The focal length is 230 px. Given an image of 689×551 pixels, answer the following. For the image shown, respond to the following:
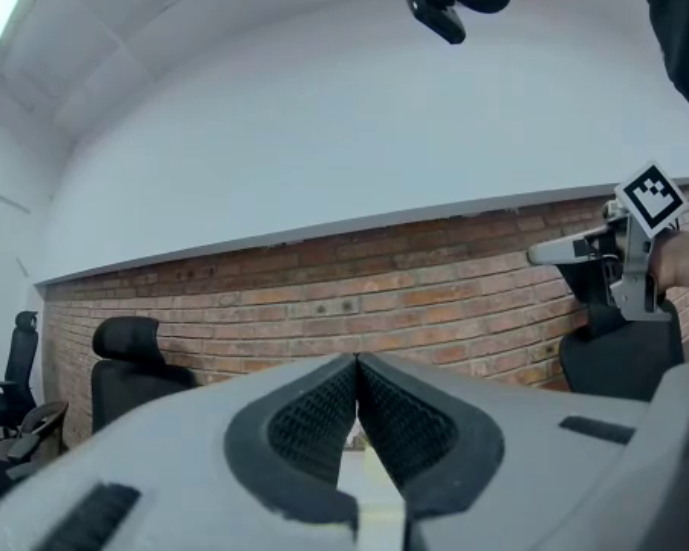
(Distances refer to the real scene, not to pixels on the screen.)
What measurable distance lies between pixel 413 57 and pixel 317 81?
45.0cm

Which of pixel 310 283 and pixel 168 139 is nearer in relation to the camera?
pixel 310 283

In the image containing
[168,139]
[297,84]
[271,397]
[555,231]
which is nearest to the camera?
[271,397]

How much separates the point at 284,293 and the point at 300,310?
0.081 m

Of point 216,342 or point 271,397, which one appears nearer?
point 271,397

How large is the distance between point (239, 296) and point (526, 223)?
105.3 cm

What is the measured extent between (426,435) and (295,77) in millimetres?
1256

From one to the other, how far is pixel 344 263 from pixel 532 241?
64.1 centimetres

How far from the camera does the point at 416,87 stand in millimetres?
677

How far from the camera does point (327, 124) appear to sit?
28.24 inches

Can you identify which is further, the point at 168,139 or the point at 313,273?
the point at 168,139

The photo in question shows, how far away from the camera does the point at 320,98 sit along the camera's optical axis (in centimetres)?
75.7

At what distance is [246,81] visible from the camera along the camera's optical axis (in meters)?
0.902

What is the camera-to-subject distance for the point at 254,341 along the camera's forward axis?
30.53 inches

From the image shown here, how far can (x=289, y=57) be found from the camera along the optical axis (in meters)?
0.879

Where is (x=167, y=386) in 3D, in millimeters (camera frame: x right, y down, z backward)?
(-675, 448, -741)

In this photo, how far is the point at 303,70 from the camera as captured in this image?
82.6cm

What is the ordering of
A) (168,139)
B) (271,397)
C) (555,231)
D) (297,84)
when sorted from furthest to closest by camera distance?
(168,139)
(297,84)
(555,231)
(271,397)

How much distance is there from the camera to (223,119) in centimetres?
86.1

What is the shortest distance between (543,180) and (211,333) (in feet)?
4.121

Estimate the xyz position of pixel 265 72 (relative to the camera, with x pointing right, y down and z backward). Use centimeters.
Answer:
(-42.9, -103.6, -88.8)

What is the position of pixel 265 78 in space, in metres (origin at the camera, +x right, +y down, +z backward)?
(-0.413, -0.970, -0.871)

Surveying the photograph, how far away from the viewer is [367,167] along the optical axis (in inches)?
25.55
